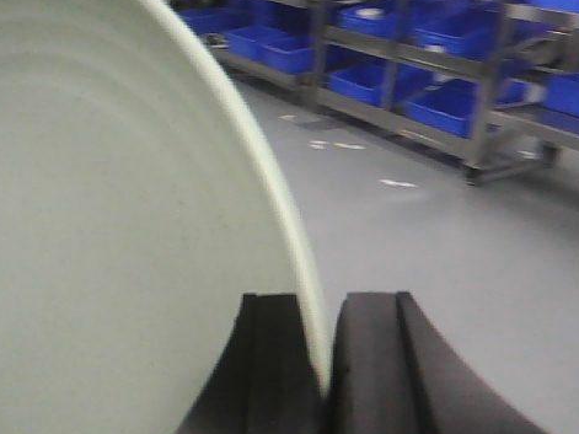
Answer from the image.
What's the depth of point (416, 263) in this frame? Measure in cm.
About 214.8 centimetres
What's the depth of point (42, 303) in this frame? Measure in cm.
About 16.9 centimetres
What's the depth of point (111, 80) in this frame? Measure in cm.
About 14.8 centimetres
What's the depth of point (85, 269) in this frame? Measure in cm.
About 16.3 centimetres
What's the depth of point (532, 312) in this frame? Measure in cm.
About 191.5 centimetres
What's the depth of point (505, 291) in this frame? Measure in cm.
About 201.4 centimetres
